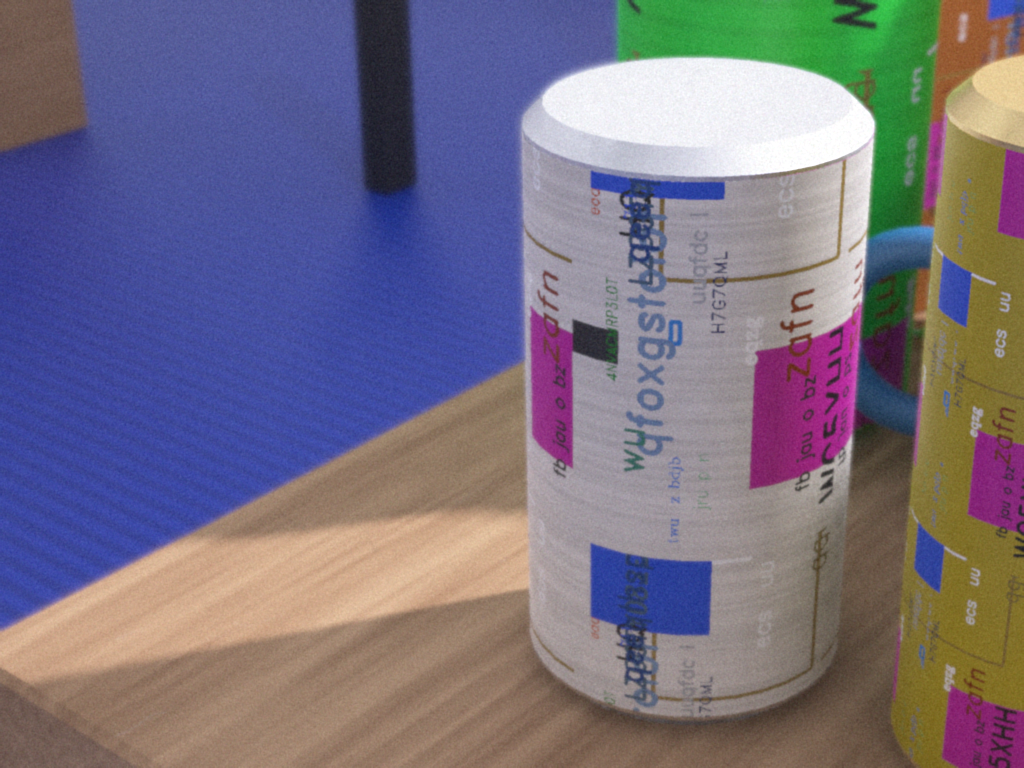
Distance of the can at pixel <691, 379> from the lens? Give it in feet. 1.1
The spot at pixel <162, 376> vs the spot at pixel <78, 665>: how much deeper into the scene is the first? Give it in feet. 5.6
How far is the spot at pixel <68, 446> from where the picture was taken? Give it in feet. 6.3
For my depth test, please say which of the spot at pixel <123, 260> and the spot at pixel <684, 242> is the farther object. spot at pixel <123, 260>
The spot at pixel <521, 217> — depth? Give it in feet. 8.3
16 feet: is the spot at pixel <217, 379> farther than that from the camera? Nope.
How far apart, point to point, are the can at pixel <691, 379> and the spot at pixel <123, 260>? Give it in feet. 7.2
